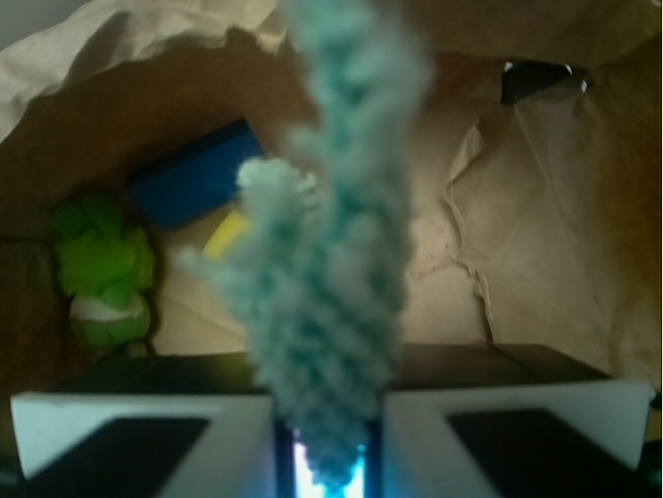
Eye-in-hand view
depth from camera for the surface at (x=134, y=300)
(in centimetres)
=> From where the picture was taken, the surface at (x=134, y=300) is about 15.6 centimetres away.
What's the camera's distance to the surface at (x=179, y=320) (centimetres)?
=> The camera sees the surface at (x=179, y=320) at a depth of 17.1 centimetres.
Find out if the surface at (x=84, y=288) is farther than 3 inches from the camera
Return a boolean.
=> true
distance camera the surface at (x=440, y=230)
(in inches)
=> Measured from the camera, the surface at (x=440, y=230) is 6.8 inches away.
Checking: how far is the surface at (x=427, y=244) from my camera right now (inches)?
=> The surface at (x=427, y=244) lies at roughly 6.8 inches from the camera.
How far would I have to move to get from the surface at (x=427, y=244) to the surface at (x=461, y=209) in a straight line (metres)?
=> The surface at (x=427, y=244) and the surface at (x=461, y=209) sit about 0.025 metres from each other.
